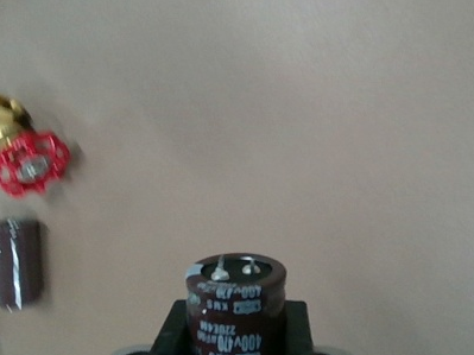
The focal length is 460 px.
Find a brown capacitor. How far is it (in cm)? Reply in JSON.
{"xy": [17, 238], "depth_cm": 33.1}
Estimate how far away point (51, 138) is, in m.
0.31
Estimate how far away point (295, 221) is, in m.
0.30
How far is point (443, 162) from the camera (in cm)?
27.5
